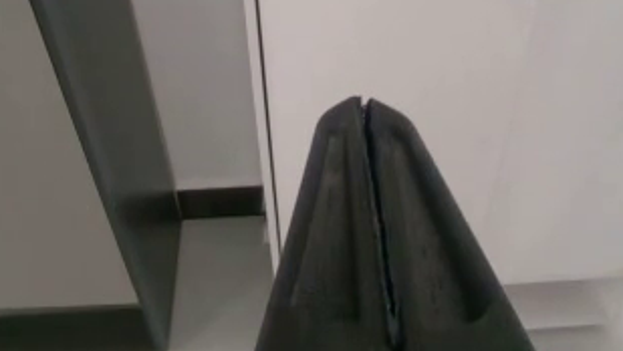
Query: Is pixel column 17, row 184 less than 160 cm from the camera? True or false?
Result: True.
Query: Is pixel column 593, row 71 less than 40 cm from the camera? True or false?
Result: False.
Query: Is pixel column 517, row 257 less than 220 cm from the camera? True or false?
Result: True.
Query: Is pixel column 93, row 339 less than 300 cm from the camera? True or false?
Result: True.
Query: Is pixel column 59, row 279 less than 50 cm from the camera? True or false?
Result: False.
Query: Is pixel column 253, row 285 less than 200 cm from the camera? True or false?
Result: True.
